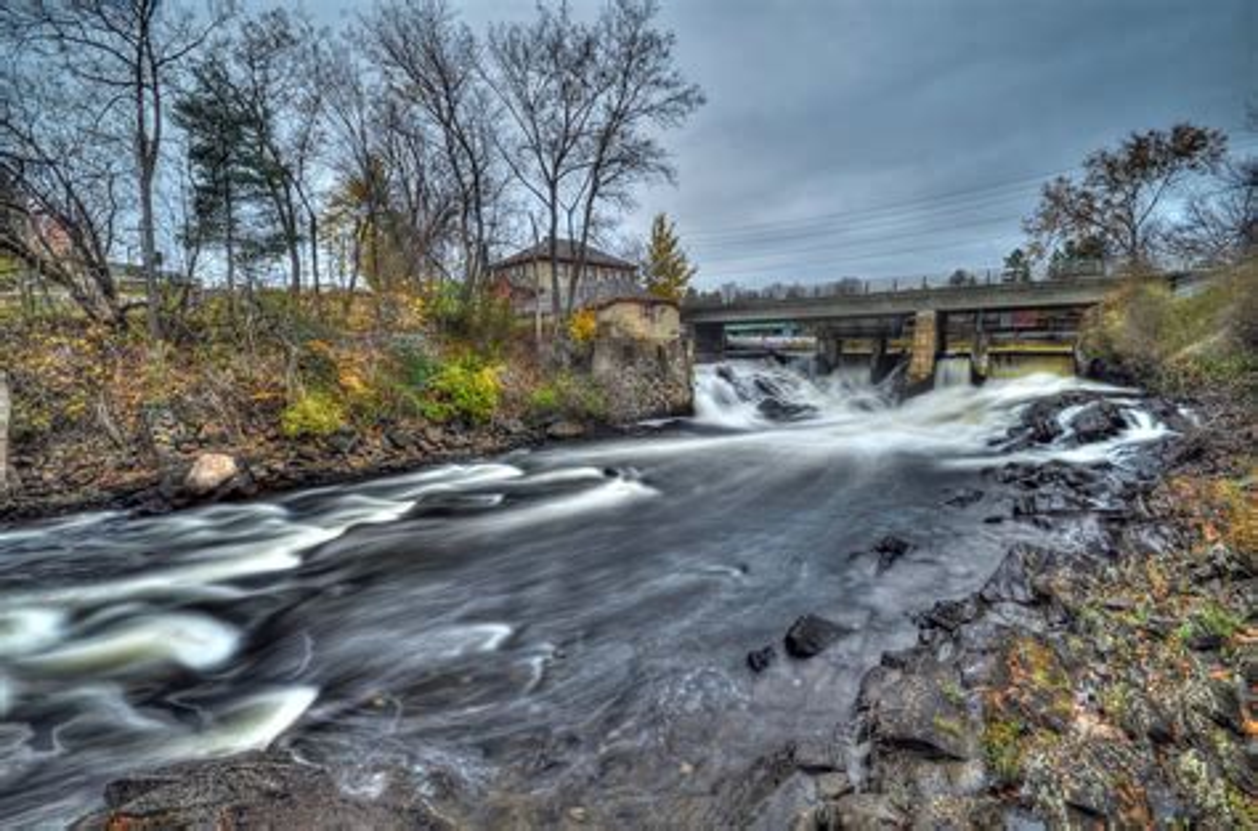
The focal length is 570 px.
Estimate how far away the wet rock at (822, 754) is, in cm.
348.9
